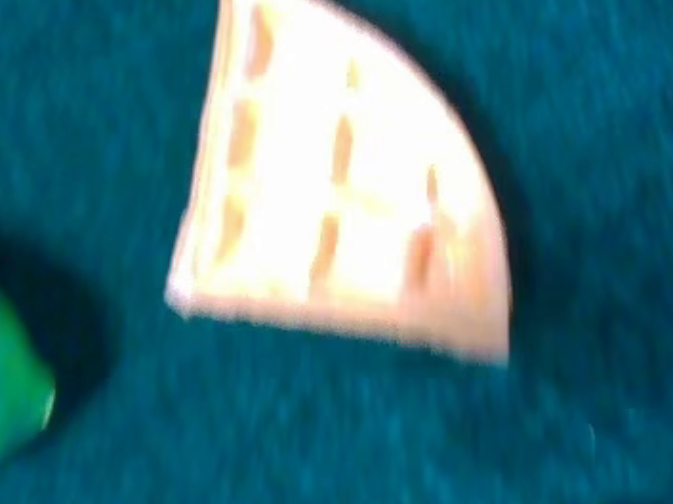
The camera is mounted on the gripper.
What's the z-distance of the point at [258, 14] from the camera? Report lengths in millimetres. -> 279 millimetres
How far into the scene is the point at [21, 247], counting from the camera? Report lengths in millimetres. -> 298 millimetres
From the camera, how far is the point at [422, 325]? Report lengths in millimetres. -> 286 millimetres
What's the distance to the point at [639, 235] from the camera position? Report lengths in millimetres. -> 312 millimetres
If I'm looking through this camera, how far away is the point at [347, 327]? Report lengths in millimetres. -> 306 millimetres
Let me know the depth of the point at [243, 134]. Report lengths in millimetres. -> 284 millimetres
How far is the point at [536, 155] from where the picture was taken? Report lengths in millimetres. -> 309 millimetres
